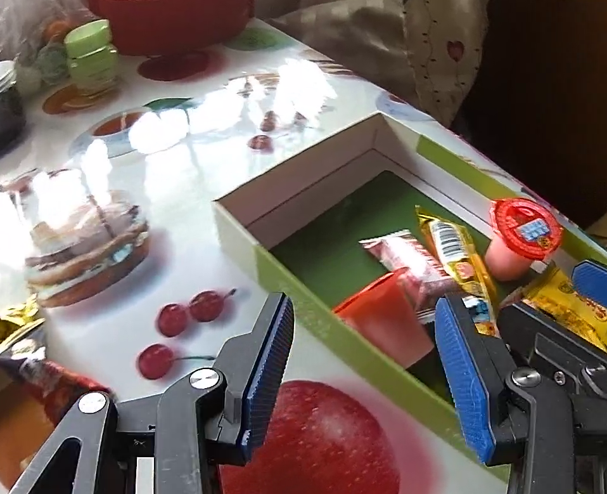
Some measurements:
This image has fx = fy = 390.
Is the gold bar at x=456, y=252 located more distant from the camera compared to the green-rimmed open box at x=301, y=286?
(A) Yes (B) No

A

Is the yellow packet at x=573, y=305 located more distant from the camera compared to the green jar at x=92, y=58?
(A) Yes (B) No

B

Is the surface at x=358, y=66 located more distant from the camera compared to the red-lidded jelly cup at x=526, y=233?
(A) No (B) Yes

B

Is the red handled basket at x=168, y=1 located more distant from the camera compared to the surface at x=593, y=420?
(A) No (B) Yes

B

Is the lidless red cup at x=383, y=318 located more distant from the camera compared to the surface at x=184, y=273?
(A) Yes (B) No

B

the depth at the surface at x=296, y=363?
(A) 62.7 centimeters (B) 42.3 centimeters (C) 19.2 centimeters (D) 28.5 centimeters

C

